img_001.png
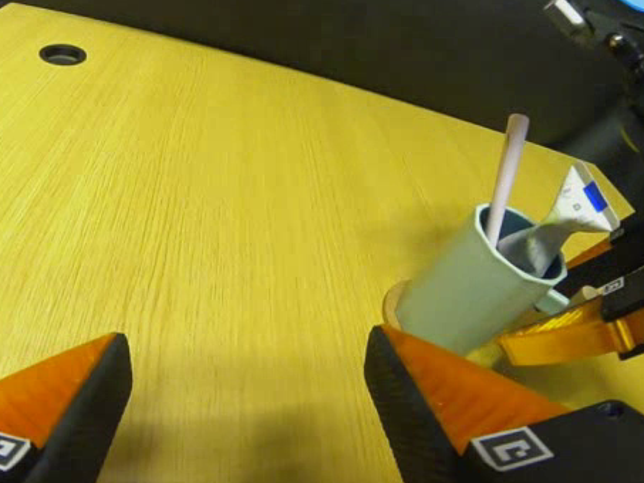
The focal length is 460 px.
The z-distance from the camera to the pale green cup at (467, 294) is 28.1 cm.
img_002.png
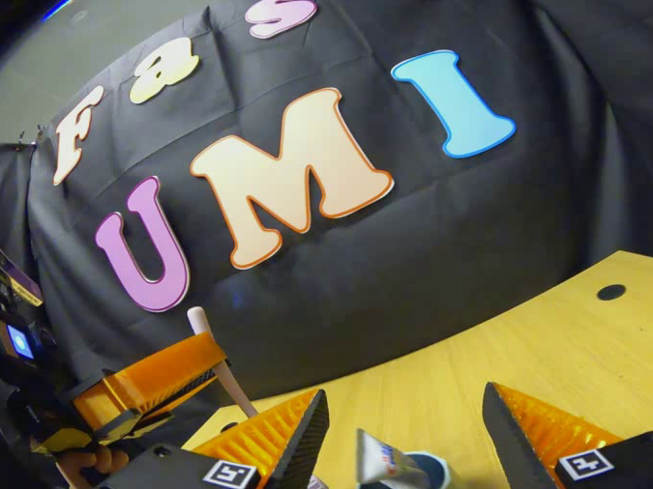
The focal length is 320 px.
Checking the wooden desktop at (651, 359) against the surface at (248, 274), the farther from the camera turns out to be the surface at (248, 274).
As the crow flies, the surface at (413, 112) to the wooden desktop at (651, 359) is 59.0 cm.
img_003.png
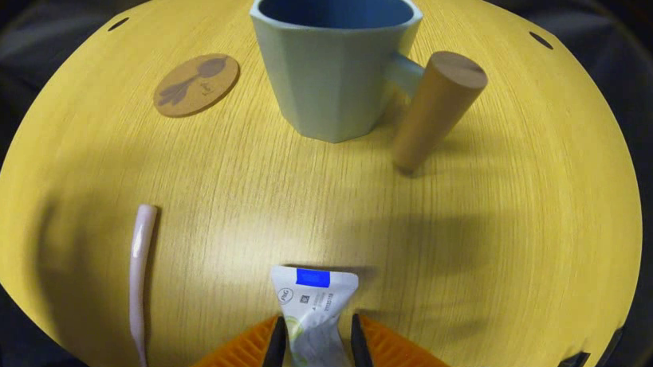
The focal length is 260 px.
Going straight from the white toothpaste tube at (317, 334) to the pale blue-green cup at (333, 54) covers 14.9 cm.
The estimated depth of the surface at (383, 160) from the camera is 16.3 cm.
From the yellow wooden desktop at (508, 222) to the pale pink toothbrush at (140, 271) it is 26.4 cm.
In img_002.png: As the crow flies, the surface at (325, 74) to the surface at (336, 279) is 46.4 cm.
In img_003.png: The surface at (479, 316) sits 12.6 cm from the camera.
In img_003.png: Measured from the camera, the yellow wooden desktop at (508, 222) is 14.9 cm away.
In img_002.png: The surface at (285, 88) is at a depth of 55.6 cm.
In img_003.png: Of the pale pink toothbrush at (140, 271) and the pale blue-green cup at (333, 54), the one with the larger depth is the pale pink toothbrush.
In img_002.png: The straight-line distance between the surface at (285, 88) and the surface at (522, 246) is 59.4 cm.
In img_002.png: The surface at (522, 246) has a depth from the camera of 50.8 cm.
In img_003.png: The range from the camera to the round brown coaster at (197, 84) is 18.7 cm.
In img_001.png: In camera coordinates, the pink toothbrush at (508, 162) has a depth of 25.9 cm.
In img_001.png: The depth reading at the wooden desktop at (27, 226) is 25.7 cm.
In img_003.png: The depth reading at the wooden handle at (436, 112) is 8.8 cm.
